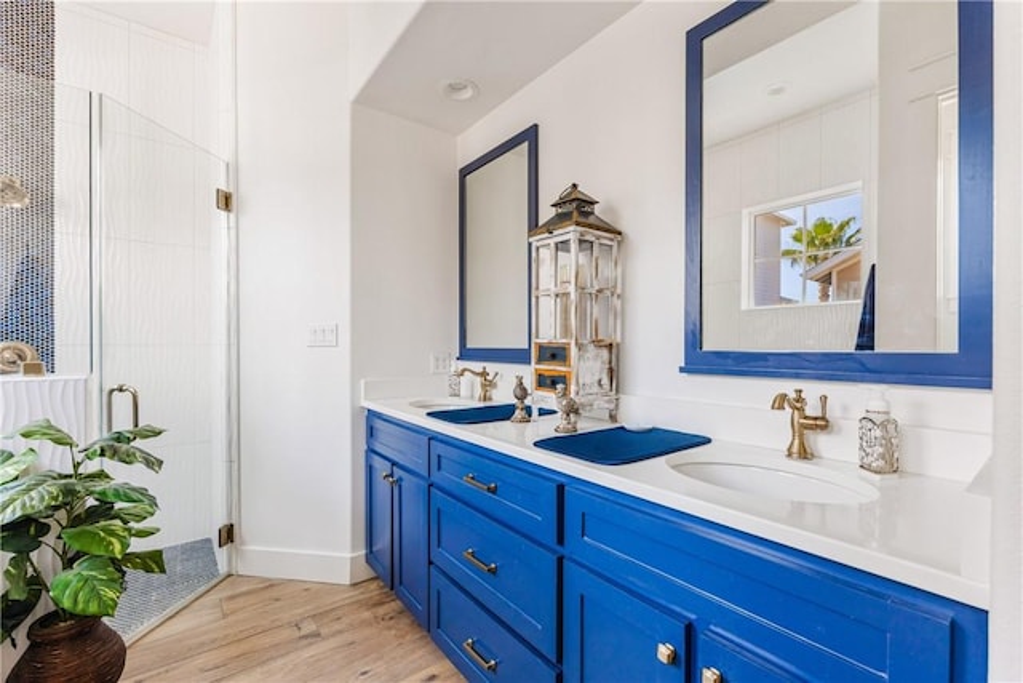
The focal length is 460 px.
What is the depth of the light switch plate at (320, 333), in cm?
223.4
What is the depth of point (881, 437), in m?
0.988
